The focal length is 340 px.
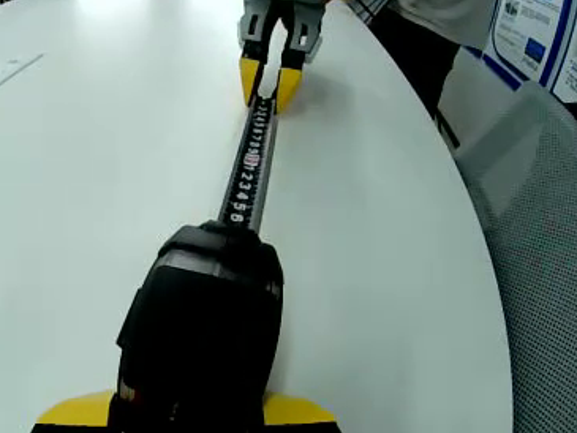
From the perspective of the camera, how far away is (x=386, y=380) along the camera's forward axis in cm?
17.5

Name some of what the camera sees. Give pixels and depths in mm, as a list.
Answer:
- tape measure [199,343]: 80 mm
- blade [252,155]: 266 mm

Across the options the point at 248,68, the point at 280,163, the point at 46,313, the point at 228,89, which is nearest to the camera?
the point at 46,313

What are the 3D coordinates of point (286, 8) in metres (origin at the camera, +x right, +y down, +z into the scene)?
(0.012, -0.227, 0.320)

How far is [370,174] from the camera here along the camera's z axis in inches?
11.96

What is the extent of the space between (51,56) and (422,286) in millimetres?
533

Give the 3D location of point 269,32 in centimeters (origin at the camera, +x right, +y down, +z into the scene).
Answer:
(-1.0, -19.7, 32.3)

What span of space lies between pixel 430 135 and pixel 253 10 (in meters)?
0.265

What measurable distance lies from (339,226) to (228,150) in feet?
0.362

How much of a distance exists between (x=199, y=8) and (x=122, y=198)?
611 mm

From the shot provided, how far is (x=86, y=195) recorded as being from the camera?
20.5 cm

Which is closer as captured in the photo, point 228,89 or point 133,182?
point 133,182

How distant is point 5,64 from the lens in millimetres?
329

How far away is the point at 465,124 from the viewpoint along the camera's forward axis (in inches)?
84.42

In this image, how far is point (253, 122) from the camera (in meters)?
0.302

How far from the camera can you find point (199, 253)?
0.090m

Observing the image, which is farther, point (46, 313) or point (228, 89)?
point (228, 89)

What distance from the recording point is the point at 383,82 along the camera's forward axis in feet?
1.634
